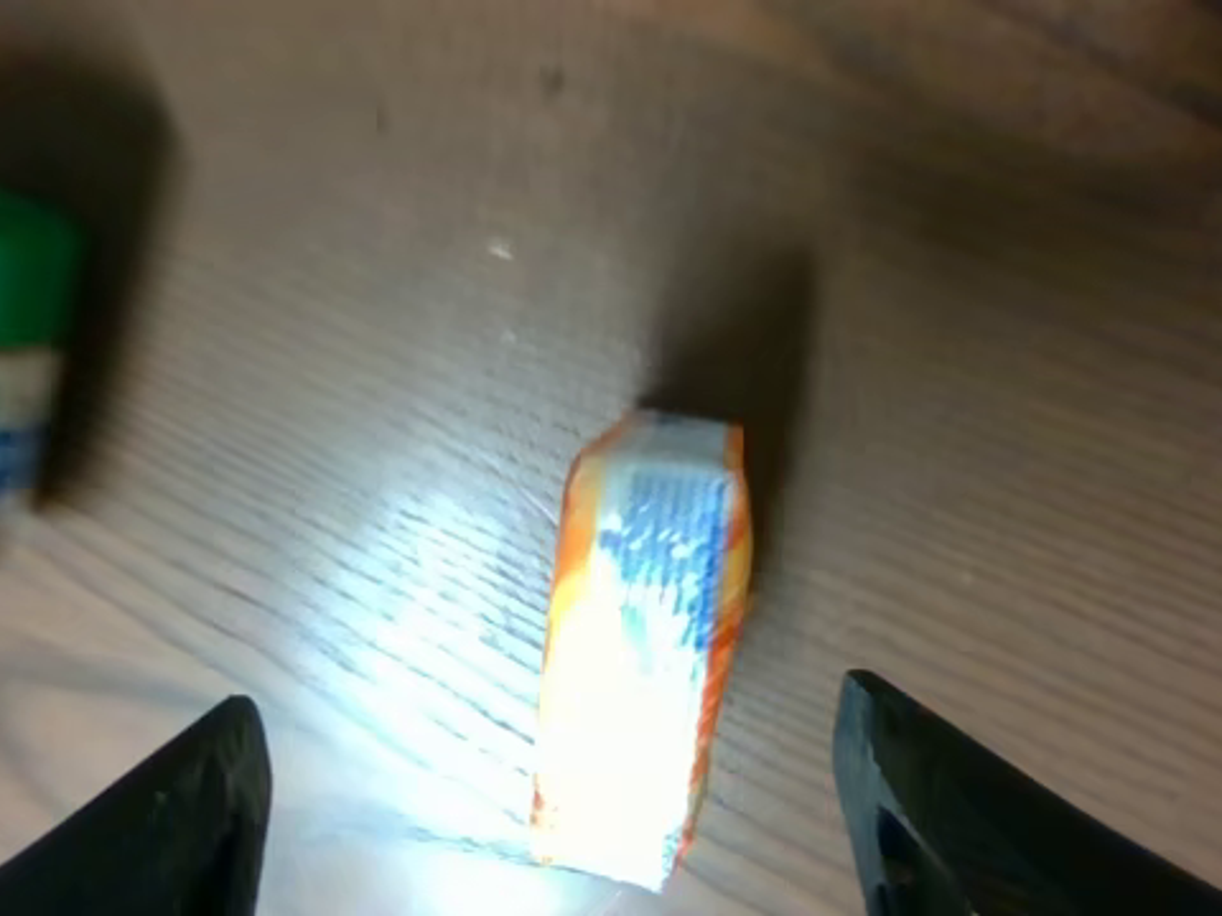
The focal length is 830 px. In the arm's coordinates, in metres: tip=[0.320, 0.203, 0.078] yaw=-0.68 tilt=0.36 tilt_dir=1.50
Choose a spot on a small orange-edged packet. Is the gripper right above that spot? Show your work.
Small orange-edged packet: pixel (650, 586)
Where the gripper would land: (579, 646)
Gap right in the picture ≈ 0.011 m
Gap up in the picture ≈ 0.010 m
Picture right, in the arm's axes = (cos(yaw), sin(yaw)) = (cos(-0.68), sin(-0.68)) = (0.778, -0.629)
Picture up, in the arm's axes = (-sin(yaw), cos(yaw)) = (0.629, 0.778)
Move = gap right · picture right + gap up · picture up = 0.011 · (0.778, -0.629) + 0.010 · (0.629, 0.778) = (0.015, 0.001) m
New position = tip + move = (0.320, 0.203) + (0.015, 0.001) = (0.335, 0.204) m
Length of the move = √(0.015² + 0.001²) = 0.015 m
Lined up (within 0.02 m)? 0.015 < 0.02, so yes
